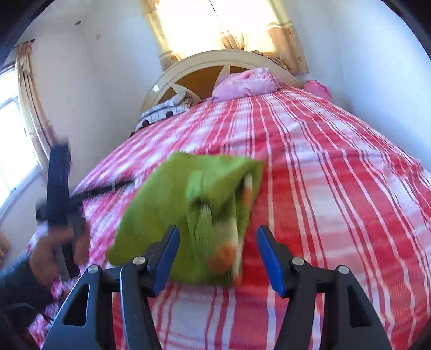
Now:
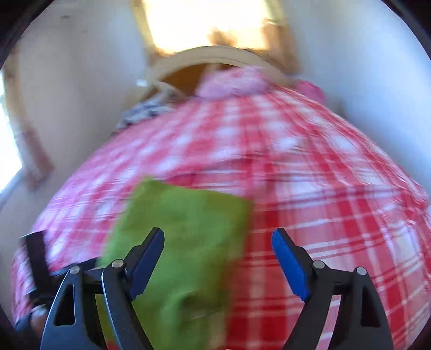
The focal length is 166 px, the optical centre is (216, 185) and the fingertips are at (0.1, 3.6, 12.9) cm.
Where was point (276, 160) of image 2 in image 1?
[285, 137]
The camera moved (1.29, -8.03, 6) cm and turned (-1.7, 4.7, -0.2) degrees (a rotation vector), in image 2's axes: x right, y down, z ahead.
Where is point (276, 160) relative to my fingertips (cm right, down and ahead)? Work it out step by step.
Same point in image 1: (285, 137)
Lens distortion: too large to triangulate
Depth by eye ≈ 33.5 cm
Right of the camera ≈ 12.8 cm
Down from the camera ≈ -5.4 cm
From the fingertips = (right, down, depth) - fingertips = (12.8, -5.4, 33.5) - (0.1, 3.6, 12.9) = (12.7, -9.0, 20.6) cm
Between the fingers? no
